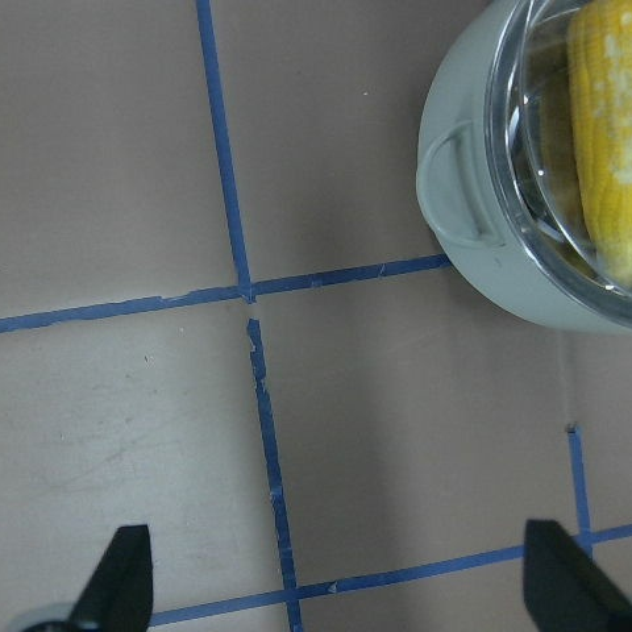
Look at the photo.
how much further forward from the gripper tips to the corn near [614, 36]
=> roughly 23.2 cm
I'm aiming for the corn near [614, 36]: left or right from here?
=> right
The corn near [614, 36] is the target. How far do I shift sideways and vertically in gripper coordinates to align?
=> 18.4 cm to the right; 20.3 cm up
